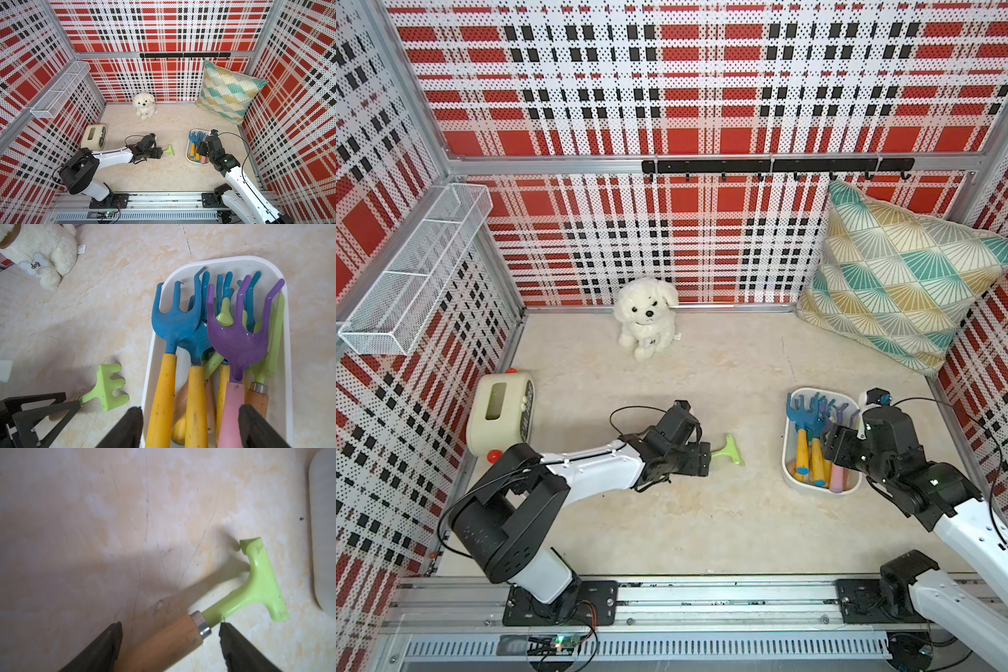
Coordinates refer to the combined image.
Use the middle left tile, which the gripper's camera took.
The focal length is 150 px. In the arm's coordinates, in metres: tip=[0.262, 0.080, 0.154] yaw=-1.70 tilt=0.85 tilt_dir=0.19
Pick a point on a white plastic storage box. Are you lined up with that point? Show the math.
White plastic storage box: pixel (229, 259)
Where the gripper would land if lowered straight down: (219, 403)
Offset right in the picture ≈ 0.029 m
Offset up in the picture ≈ 0.167 m
Picture right, in the arm's axes = (cos(yaw), sin(yaw)) = (cos(-1.70), sin(-1.70)) = (-0.129, -0.992)
Picture up, in the arm's axes = (-sin(yaw), cos(yaw)) = (0.992, -0.129)
Move = offset right · picture right + offset up · picture up = 0.029 · (-0.129, -0.992) + 0.167 · (0.992, -0.129) = (0.162, -0.050) m
Goal = tip + move = (0.262, 0.080) + (0.162, -0.050) = (0.424, 0.030) m
Length of the move = √(0.162² + (-0.050)²) = 0.170 m
Lined up (within 0.02 m)? 0.170 ≥ 0.02, so no
